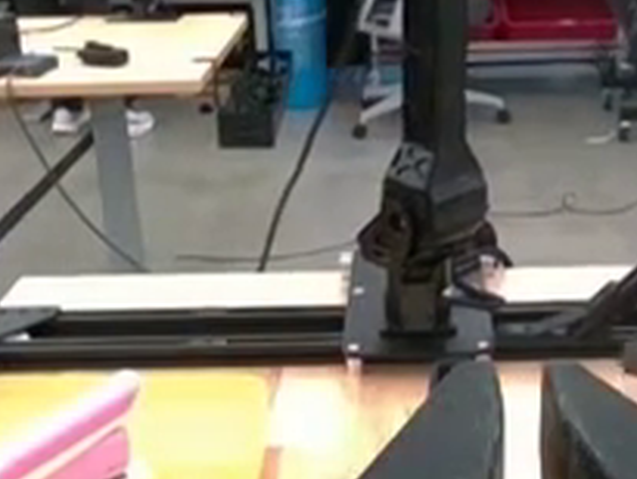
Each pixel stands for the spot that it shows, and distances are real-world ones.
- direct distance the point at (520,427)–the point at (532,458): 4.1cm
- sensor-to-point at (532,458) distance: 70.7cm
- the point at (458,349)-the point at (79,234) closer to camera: the point at (458,349)
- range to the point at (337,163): 375.1cm
